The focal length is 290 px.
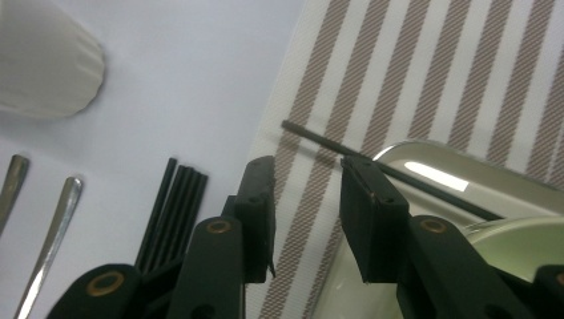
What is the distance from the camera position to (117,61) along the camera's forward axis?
0.18 metres

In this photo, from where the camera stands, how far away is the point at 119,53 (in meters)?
0.18

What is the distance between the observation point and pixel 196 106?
17.2 centimetres

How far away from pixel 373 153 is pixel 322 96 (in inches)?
1.73

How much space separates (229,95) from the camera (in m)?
0.17

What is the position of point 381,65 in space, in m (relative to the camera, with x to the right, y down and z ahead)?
(0.058, -0.055, 0.168)

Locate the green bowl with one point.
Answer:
[526,239]

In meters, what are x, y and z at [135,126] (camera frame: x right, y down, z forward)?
(-0.088, -0.020, 0.172)

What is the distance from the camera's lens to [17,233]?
6.72 inches

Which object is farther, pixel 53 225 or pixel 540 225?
pixel 53 225

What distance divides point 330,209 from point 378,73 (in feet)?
0.27

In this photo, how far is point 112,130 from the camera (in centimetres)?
17.3

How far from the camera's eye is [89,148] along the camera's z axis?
0.567 feet

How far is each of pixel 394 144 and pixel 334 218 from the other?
0.170ft

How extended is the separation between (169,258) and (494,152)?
19.3 cm

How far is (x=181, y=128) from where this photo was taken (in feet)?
0.56

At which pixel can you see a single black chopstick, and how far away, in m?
(319, 140), 0.166 m
